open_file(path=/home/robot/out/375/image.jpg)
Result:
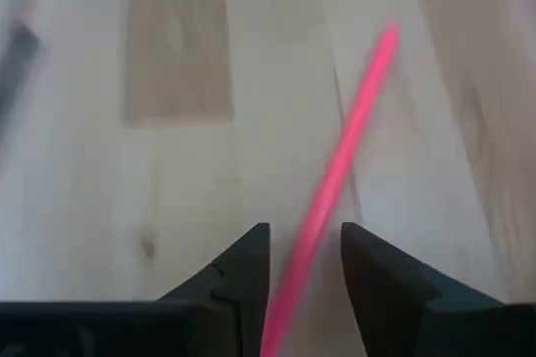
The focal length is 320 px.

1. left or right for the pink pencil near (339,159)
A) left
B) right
B)
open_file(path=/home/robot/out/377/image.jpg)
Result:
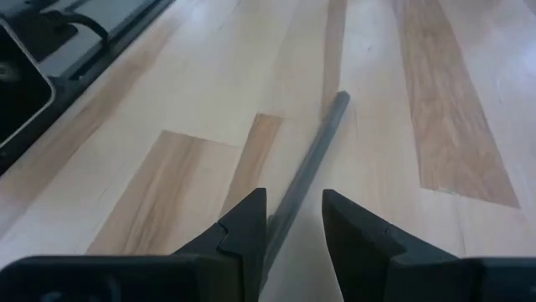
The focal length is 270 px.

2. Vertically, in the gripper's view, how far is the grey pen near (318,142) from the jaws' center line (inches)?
Up: 0.4 inches.
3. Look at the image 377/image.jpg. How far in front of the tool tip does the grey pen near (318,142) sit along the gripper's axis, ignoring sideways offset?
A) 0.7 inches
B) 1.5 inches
B)
